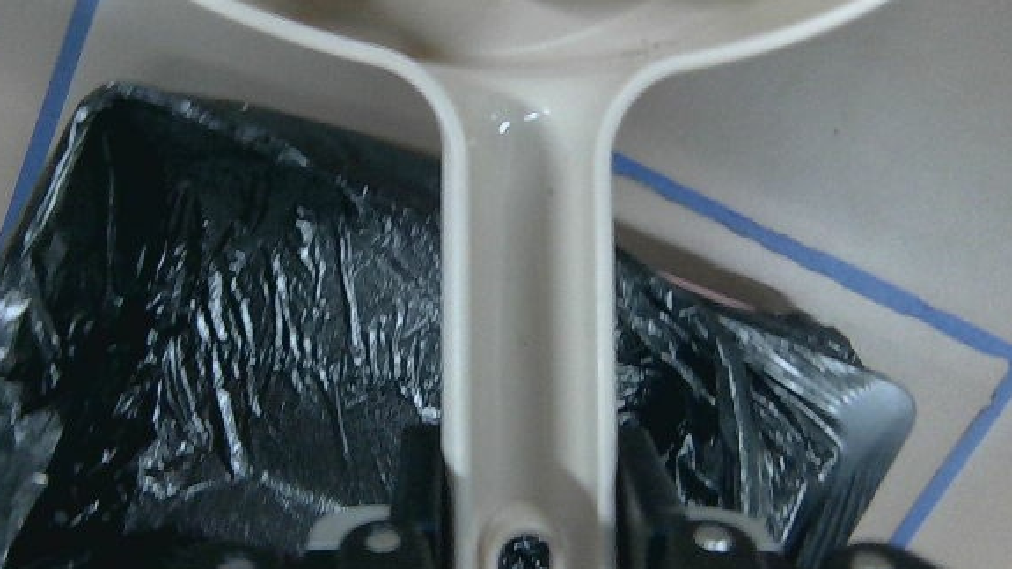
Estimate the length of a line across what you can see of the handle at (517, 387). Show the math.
Real size: about 2.8 cm
Endpoints: (445, 388), (614, 386)
Size in the image = sqrt((614 - 445)^2 + (388 - 386)^2) = 169 px
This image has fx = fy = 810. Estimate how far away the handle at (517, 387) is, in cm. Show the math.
Depth = focal length * real size / size in the image = 810 * 2.8 / 169 = 13.4 cm
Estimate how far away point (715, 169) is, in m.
0.373
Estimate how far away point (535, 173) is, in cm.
14.4
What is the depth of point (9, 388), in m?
0.328
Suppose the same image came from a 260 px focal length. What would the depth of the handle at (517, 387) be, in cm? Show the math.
Depth = focal length * real size / size in the image = 260 * 2.8 / 169 = 4.3 cm
